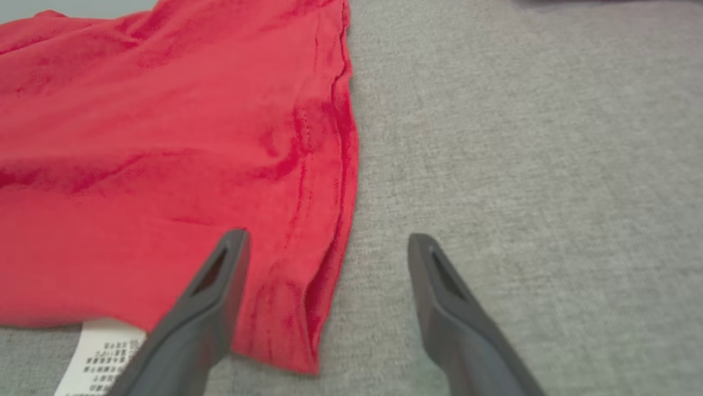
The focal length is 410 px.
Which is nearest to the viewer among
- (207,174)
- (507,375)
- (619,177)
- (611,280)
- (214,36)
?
(507,375)

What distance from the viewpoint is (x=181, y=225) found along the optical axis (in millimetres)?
142

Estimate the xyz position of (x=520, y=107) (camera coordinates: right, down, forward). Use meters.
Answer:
(0.066, -0.035, 0.161)

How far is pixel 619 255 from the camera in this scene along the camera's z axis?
11.4cm

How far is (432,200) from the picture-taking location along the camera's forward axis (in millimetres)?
136

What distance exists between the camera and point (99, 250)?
13.9cm

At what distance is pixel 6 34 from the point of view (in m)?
0.245

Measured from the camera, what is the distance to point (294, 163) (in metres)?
0.152

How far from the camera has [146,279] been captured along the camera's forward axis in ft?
0.416

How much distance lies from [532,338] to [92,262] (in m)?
0.144

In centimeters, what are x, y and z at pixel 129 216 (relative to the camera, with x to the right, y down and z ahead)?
(-8.5, 0.7, 14.8)

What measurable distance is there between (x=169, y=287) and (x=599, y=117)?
162 mm

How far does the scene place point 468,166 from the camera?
0.471ft

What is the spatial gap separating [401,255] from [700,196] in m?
0.092

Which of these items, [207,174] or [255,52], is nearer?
[207,174]

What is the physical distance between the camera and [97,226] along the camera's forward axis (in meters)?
0.147

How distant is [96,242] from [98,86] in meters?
0.126

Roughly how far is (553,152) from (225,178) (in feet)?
0.389

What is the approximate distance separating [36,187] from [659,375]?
0.751 ft

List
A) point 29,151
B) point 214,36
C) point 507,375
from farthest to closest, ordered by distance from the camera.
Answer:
point 214,36 > point 29,151 > point 507,375

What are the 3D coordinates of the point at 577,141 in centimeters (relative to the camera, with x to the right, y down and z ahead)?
(7.9, -2.0, 14.5)

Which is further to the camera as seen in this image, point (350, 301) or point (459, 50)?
point (459, 50)

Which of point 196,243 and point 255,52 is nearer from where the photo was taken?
point 196,243
